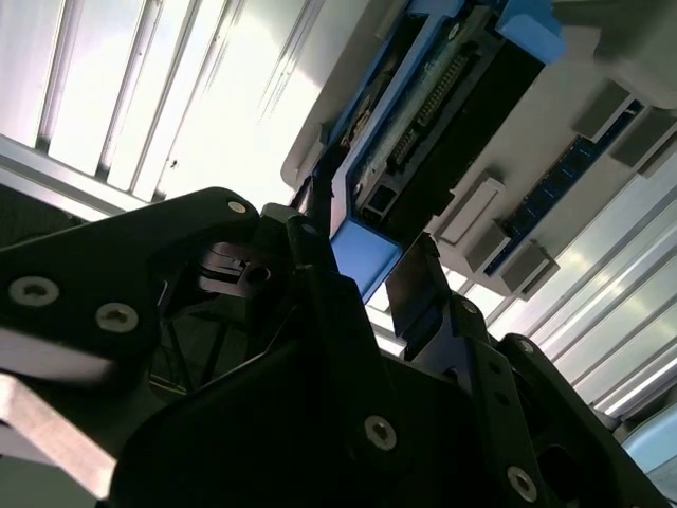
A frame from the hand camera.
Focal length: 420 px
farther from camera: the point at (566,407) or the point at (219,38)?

The point at (219,38).

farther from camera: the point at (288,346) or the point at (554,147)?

The point at (554,147).

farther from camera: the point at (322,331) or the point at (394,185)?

The point at (394,185).

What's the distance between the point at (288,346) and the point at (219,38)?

Approximately 22.9 cm.

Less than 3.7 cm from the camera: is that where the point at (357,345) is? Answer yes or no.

No.

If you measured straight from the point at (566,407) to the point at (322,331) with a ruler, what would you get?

Approximately 6.3 cm.

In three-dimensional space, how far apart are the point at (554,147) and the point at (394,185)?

Approximately 19.8 cm.

